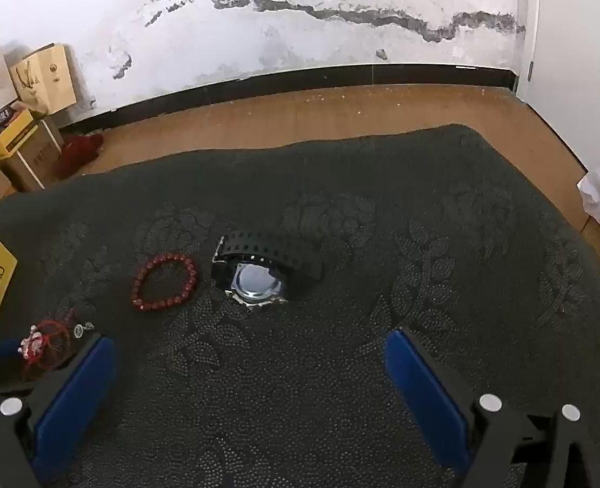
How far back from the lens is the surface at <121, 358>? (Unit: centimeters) 23.9
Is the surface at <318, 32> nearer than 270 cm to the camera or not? yes
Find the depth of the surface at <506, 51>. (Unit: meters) 1.226
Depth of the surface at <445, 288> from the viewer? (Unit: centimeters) 25.8
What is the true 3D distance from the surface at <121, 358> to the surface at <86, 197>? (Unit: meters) 0.268
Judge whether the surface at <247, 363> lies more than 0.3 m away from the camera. no
